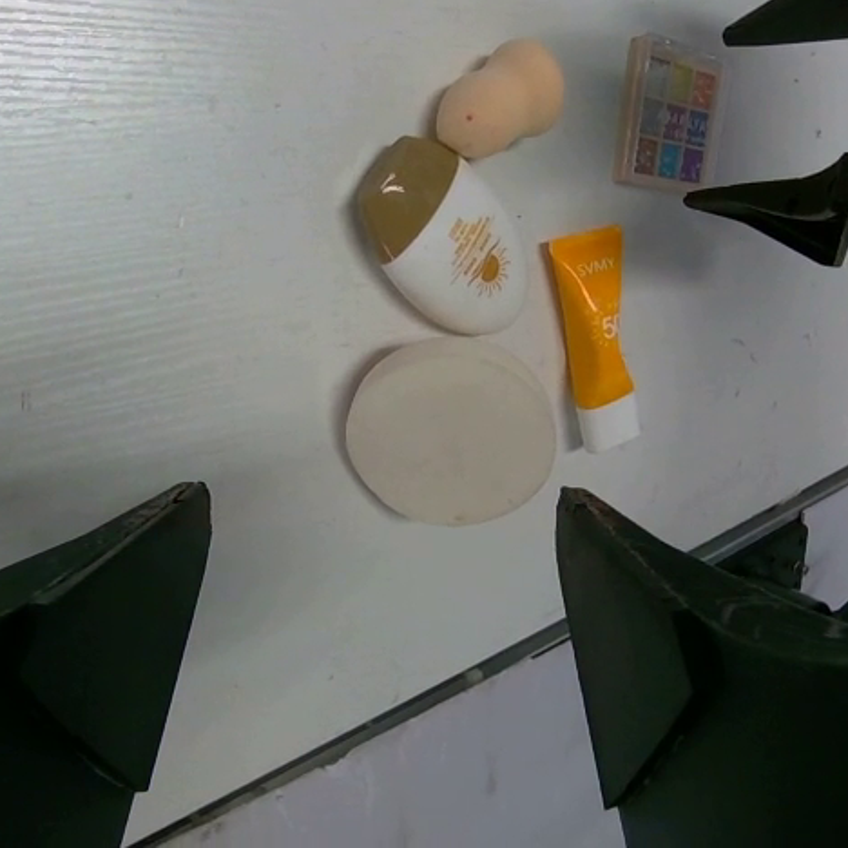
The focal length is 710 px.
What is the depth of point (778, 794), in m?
0.06
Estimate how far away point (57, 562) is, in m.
0.10
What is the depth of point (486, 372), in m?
0.28
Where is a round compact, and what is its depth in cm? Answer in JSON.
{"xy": [448, 423], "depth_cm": 29.2}
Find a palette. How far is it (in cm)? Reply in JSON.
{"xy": [669, 104], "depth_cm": 37.3}
